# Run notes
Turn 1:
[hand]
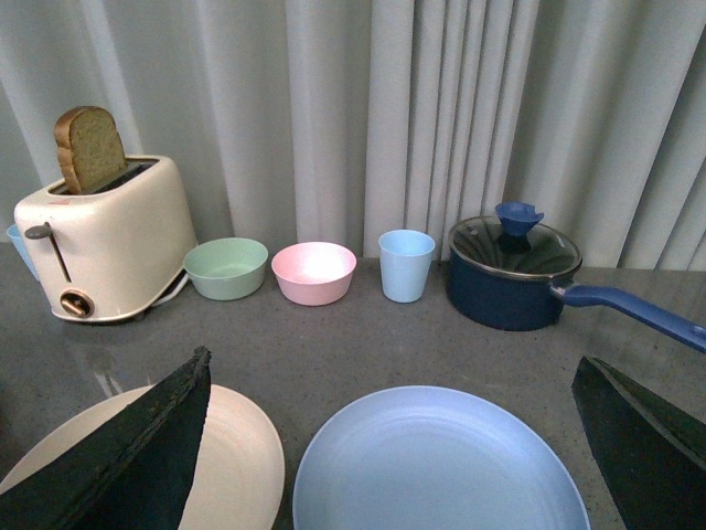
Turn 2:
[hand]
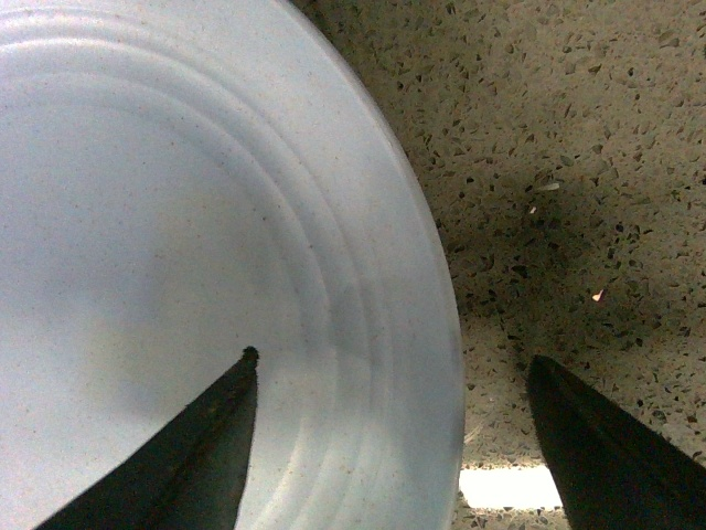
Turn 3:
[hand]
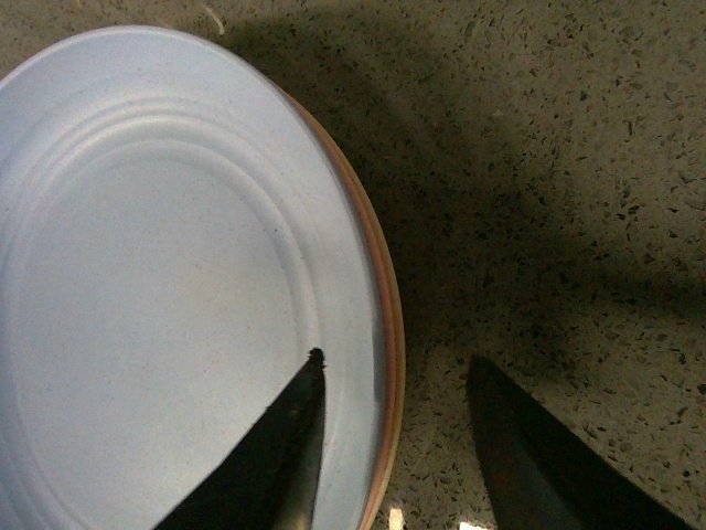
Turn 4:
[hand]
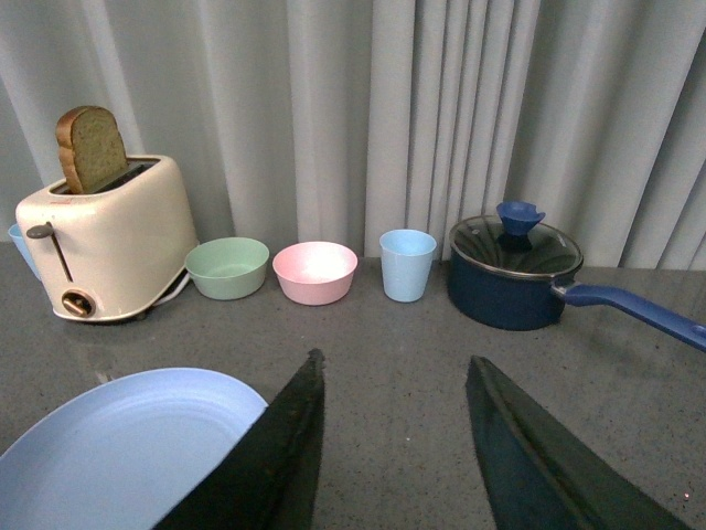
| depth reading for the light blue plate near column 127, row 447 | 15.2 inches. |
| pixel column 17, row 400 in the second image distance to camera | 5.0 inches. |
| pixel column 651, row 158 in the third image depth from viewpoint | 4.9 inches. |
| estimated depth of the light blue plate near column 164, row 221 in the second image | 4.7 inches. |
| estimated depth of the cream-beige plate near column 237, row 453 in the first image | 15.3 inches. |
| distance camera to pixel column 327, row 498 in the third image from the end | 4.5 inches. |
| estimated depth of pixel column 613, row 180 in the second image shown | 4.3 inches. |
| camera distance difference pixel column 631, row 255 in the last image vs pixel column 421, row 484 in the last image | 13.7 inches. |
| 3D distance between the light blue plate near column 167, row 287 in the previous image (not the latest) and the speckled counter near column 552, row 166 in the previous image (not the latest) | 5.5 inches. |
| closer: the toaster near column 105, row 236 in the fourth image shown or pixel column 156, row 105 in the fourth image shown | The toaster near column 105, row 236 in the fourth image shown. |
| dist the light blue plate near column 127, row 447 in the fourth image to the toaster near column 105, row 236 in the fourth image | 9.5 inches. |
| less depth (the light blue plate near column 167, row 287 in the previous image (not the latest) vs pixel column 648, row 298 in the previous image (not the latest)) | Pixel column 648, row 298 in the previous image (not the latest). |
